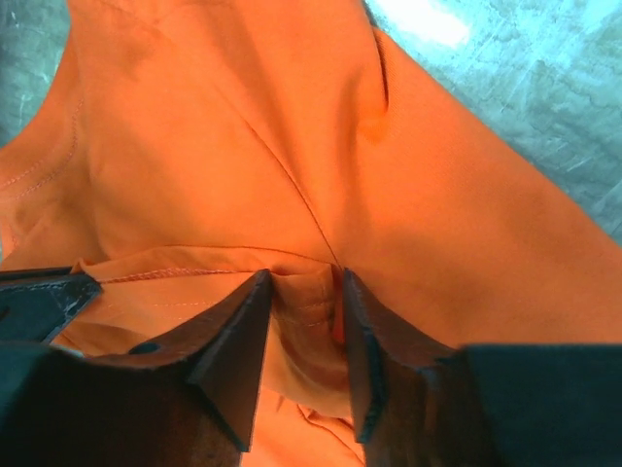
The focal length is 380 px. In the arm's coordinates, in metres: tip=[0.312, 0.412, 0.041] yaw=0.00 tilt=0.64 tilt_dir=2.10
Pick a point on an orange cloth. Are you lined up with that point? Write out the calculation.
Orange cloth: pixel (210, 143)
Going straight down, the gripper lands at: (305, 279)
Offset right in the picture: about -0.038 m
Offset up in the picture: about 0.051 m
Picture right, in the arm's axes = (cos(yaw), sin(yaw)) = (cos(0.00), sin(0.00)) = (1.000, 0.000)
Picture up, in the arm's axes = (-sin(yaw), cos(yaw)) = (0.000, 1.000)
Move = offset right * picture right + offset up * picture up = -0.038 * (1.000, 0.000) + 0.051 * (0.000, 1.000) = (-0.038, 0.051) m
Goal = tip + move = (0.312, 0.412) + (-0.038, 0.051) = (0.274, 0.463) m
Distance to move = sqrt((-0.038)^2 + 0.051^2) = 0.064 m
Lined up (within 0.02 m)? 0.064 >= 0.02, so no
